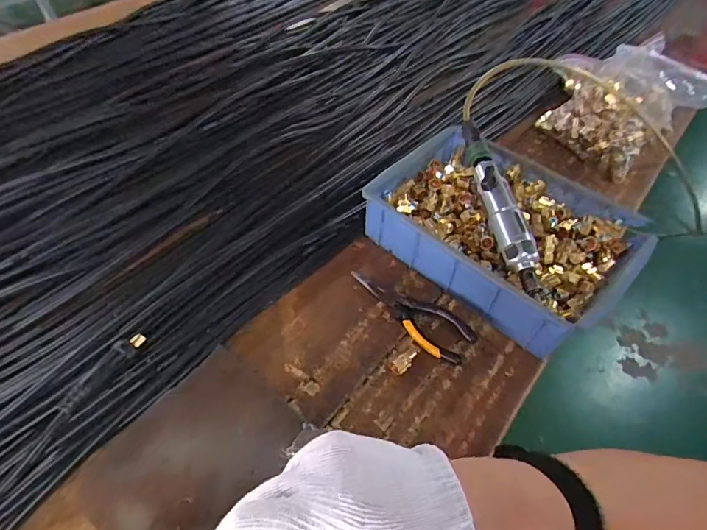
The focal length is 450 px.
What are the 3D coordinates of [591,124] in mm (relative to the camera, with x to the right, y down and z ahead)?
(363, -214, 682)

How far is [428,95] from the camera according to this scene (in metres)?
0.791

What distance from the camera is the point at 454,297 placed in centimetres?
54.2

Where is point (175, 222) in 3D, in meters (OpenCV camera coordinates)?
(-0.239, -0.057, 0.599)

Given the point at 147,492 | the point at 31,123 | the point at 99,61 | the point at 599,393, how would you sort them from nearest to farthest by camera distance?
the point at 147,492 → the point at 31,123 → the point at 99,61 → the point at 599,393

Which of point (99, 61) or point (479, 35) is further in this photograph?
point (479, 35)

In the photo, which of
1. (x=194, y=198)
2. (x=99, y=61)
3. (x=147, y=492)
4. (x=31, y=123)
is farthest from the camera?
(x=99, y=61)

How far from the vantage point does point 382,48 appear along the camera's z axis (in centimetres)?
89.2

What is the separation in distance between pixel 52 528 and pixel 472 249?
19.81 inches

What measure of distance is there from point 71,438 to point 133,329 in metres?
0.121

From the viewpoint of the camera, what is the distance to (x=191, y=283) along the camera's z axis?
53.9cm

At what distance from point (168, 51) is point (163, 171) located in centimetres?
34.9

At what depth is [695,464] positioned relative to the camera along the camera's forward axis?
31.2 cm

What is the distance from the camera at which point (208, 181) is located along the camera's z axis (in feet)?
2.114

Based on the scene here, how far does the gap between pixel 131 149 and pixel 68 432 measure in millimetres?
443

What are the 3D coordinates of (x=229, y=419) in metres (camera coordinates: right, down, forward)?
(-0.119, 0.148, 0.429)

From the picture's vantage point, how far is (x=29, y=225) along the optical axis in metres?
0.587

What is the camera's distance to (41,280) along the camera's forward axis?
21.15 inches

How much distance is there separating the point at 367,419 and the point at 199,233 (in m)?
0.323

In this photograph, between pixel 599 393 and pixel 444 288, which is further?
pixel 599 393

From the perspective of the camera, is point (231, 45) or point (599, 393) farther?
point (599, 393)

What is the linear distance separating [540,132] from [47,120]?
2.654 feet

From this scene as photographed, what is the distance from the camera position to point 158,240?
580mm
